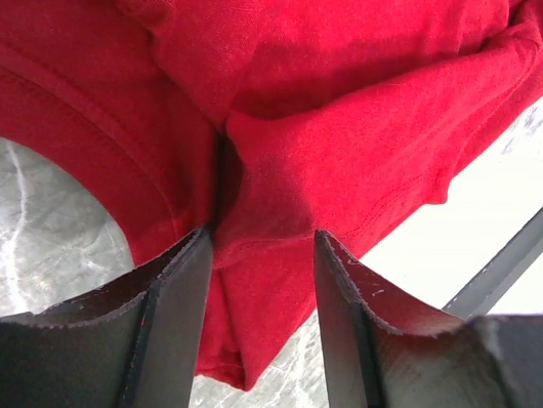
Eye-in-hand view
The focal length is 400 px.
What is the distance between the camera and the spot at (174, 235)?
Its depth is about 164 mm.
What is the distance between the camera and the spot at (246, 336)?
Its depth is about 205 mm.
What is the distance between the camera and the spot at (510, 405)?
Its depth is about 30 mm.
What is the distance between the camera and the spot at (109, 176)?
Its depth is about 139 mm.
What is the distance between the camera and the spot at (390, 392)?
Its depth is about 57 mm.
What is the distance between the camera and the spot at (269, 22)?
Its depth is about 143 mm.
